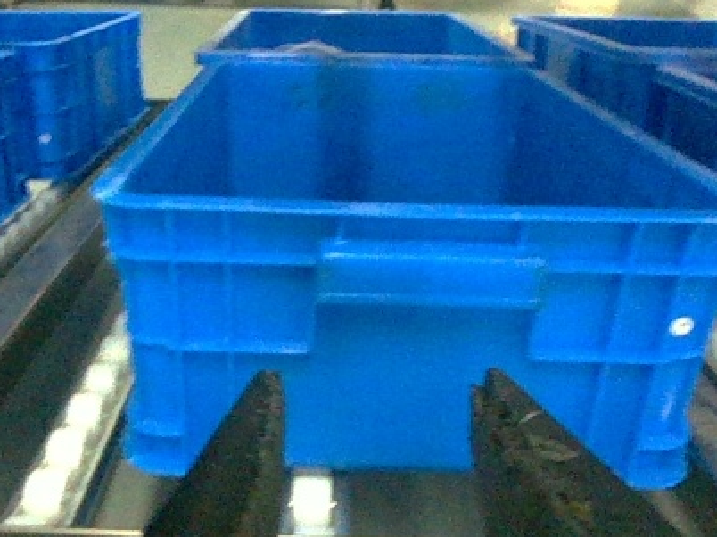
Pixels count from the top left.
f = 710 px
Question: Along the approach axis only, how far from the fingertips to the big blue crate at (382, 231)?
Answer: Approx. 0.206 m

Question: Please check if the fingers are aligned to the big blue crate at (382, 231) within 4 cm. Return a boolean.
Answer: False

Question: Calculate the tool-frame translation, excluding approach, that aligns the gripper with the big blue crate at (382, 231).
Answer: 0.021 m right and 0.087 m down

